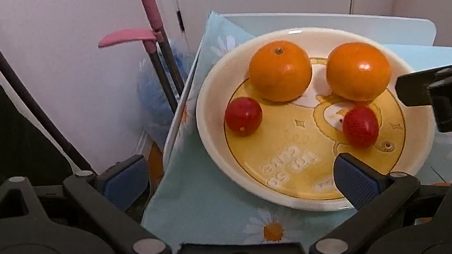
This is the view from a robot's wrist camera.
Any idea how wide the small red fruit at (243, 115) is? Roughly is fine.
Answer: The width of the small red fruit at (243, 115) is 3 cm.
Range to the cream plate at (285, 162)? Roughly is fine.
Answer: Relative to the camera, the cream plate at (285, 162) sits at a depth of 24 cm.
